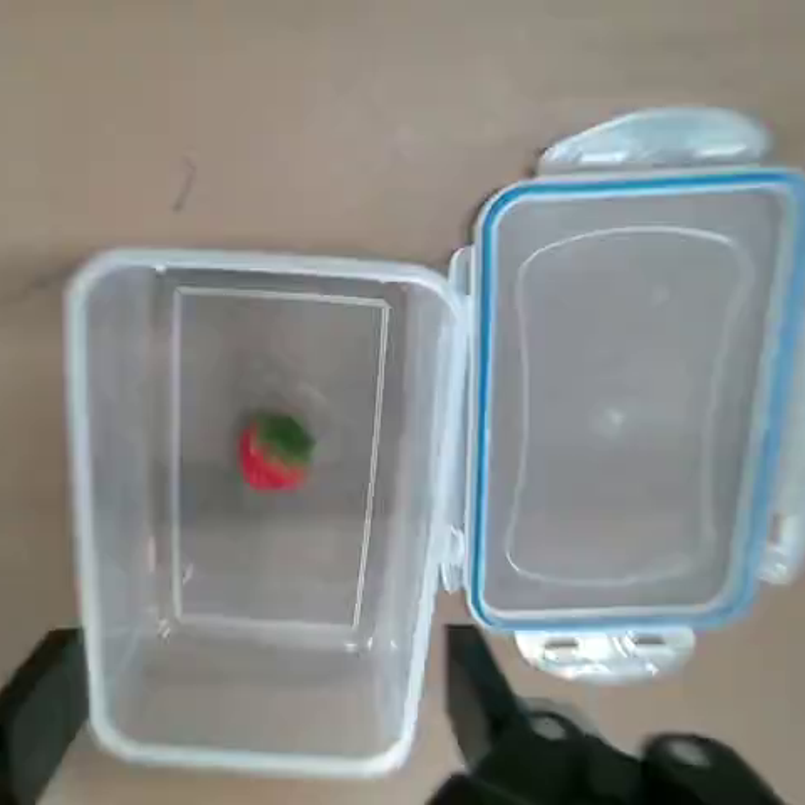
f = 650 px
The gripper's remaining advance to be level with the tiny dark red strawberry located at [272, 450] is 0.127 metres.
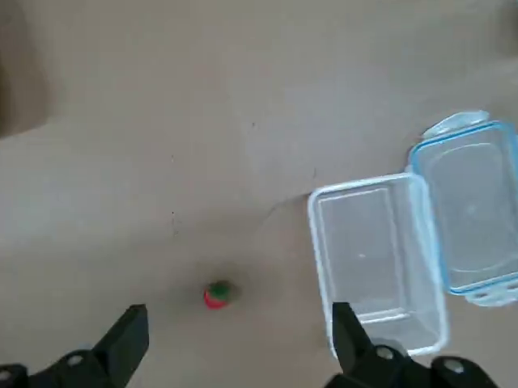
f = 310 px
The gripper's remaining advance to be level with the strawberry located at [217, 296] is 0.234 metres.
